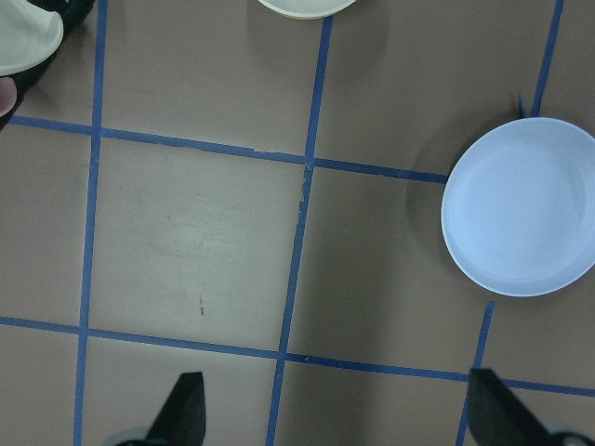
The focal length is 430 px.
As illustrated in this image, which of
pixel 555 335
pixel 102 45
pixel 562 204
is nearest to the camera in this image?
pixel 102 45

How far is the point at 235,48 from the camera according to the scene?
0.468m

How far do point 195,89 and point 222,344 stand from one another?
301 millimetres

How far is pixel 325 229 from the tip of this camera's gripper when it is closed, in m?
0.349

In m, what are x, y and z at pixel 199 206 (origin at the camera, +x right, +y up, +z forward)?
(-0.116, 0.021, 0.497)

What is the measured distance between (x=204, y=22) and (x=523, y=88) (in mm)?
359

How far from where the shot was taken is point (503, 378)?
54.1 cm

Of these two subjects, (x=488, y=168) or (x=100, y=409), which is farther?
(x=100, y=409)

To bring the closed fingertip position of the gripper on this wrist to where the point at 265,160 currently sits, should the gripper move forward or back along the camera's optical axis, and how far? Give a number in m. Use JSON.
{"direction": "forward", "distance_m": 0.329}

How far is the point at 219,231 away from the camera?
1.650 ft

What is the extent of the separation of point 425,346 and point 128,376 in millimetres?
368

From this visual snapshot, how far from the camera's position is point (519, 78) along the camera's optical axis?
1.568 feet

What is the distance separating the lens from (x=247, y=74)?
1.551 feet

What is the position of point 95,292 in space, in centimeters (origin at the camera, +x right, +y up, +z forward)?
(-24.4, -8.0, 51.3)

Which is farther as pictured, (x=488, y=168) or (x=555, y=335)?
(x=555, y=335)

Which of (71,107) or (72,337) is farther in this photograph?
(72,337)

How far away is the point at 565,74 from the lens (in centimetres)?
47.8

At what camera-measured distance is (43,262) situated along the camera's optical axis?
0.506m

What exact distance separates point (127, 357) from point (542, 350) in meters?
0.513

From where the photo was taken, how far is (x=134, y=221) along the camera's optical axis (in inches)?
19.66

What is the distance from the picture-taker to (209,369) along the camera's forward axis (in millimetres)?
533

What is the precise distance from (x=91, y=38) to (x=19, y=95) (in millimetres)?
99

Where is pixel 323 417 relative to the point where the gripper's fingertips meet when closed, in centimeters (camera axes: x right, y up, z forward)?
(1.8, -18.7, 38.6)

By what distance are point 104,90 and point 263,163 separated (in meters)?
0.191

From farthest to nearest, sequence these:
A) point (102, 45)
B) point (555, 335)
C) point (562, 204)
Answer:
point (555, 335)
point (562, 204)
point (102, 45)

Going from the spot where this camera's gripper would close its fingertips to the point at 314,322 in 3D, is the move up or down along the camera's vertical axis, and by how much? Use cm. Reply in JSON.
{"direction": "down", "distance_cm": 6.2}

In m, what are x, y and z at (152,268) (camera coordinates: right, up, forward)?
(-0.174, -0.052, 0.510)
